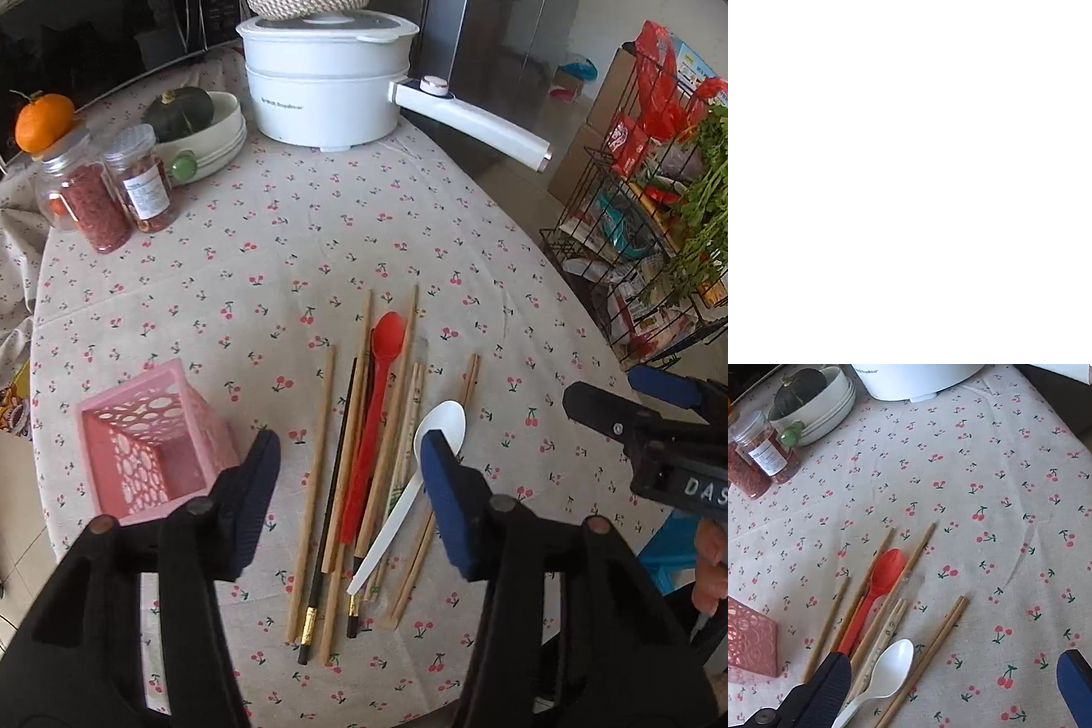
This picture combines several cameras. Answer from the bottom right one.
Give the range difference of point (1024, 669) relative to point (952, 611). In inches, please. -1.9
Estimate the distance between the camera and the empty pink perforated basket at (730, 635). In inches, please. 9.4
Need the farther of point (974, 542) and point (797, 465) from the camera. point (797, 465)
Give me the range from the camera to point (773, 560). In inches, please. 14.5
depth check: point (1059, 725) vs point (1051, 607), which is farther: point (1051, 607)
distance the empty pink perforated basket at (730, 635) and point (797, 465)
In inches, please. 12.0
